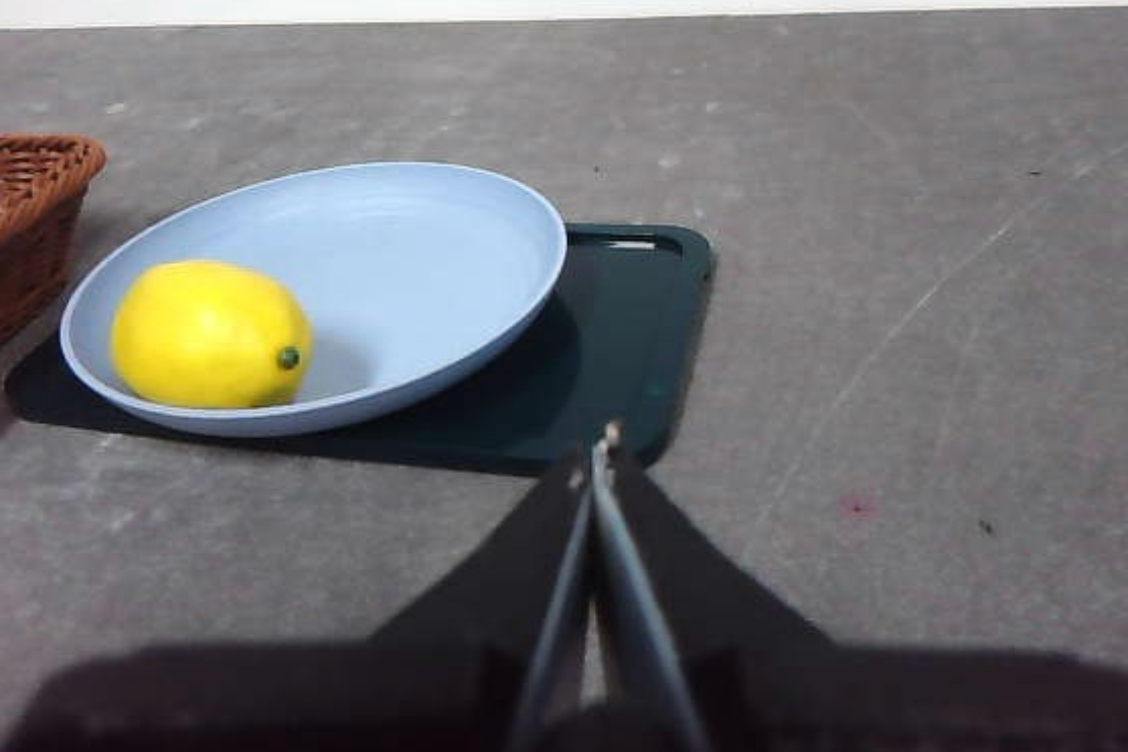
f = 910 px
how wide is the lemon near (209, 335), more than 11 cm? no
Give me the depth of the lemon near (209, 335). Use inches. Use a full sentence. The z-distance from the camera to the lemon near (209, 335) is 11.9 in.
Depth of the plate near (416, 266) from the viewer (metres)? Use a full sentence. Along the camera's viewing axis, the plate near (416, 266) is 0.412 m out.
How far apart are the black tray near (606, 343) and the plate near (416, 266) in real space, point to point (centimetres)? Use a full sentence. The segment joining the black tray near (606, 343) and the plate near (416, 266) has a length of 10.5 cm.
